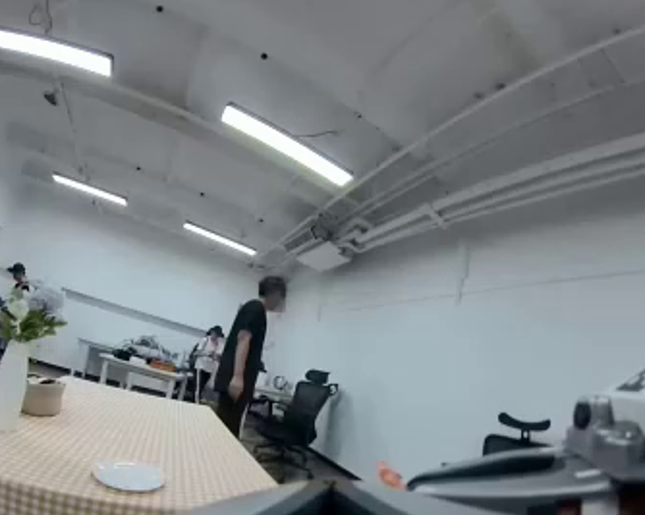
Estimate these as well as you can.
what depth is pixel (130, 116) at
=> Approx. 3.30 m.
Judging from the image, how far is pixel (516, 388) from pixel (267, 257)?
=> Approx. 4.80 m.
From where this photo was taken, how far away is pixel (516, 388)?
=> Approx. 1.81 m.
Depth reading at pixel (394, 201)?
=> Approx. 3.77 m.
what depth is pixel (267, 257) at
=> Approx. 5.75 m.
